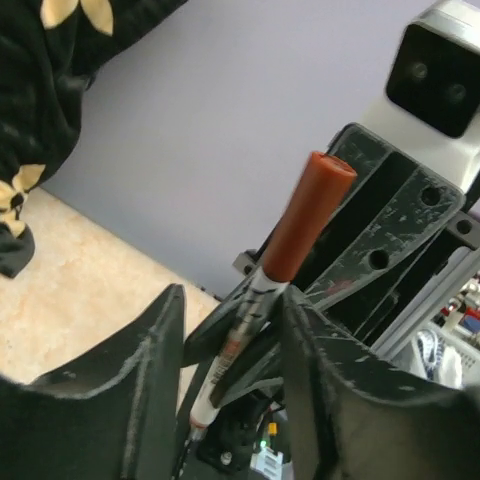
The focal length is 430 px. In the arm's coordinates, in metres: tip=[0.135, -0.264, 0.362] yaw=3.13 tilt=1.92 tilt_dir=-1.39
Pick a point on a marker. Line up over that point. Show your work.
Marker: pixel (270, 271)
Spot straight below the gripper: (225, 304)
Offset right in the picture ≈ 0.002 m
Offset up in the picture ≈ -0.013 m, ignoring height (the point only appears above the landing spot because of the viewpoint)
Picture right, in the arm's axes = (cos(yaw), sin(yaw)) = (cos(3.13), sin(3.13)) = (-1.000, 0.012)
Picture up, in the arm's axes = (-sin(yaw), cos(yaw)) = (-0.012, -1.000)
Move = offset right · picture right + offset up · picture up = 0.002 · (-1.000, 0.012) + (-0.013) · (-0.012, -1.000) = (-0.002, 0.013) m
New position = tip + move = (0.135, -0.264) + (-0.002, 0.013) = (0.133, -0.251) m
Distance to move = √((-0.002)² + 0.013²) = 0.013 m
Lined up before moving (within 0.02 m)? 0.013 < 0.02, so yes
